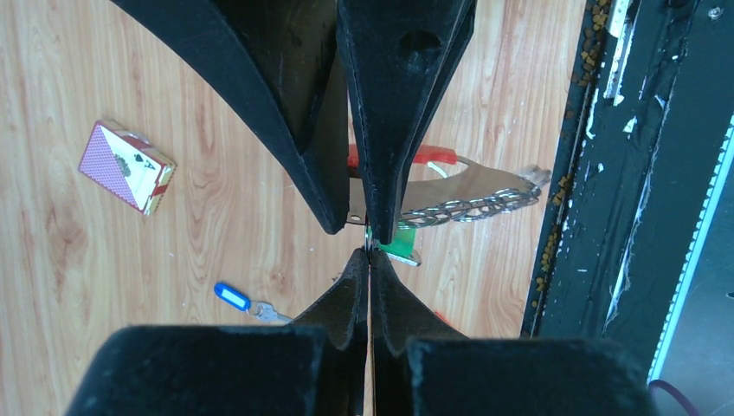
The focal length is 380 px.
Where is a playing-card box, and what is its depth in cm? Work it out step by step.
Pixel: (123, 164)
Endpoints: (89, 139), (165, 190)
Span in the image = √((165 - 89)² + (190 - 139)²) = 92 px
Real span ≈ 9.6 cm
Depth = focal length × real span / span in the image = 380 × 9.6 / 92 = 39.7 cm
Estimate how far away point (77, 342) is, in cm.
49.7
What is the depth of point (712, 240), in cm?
35.4
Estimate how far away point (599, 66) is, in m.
0.34
